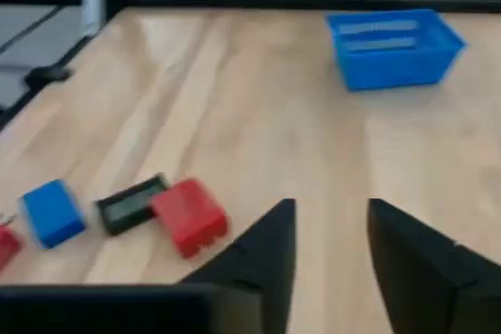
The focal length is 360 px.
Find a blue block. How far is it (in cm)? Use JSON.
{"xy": [54, 215], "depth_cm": 30.4}
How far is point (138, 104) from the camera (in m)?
0.448
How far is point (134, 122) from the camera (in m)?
0.420
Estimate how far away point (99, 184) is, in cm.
35.1
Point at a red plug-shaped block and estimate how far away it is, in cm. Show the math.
Pixel: (191, 215)
Opposite edges: (172, 187), (210, 244)
Apparent size = √((210 - 172)² + (244 - 187)²) = 69 px
Physical size ≈ 6.0 cm
Distance from the camera = focal length × physical size / apparent size = 360 × 6.0 / 69 = 31.3 cm
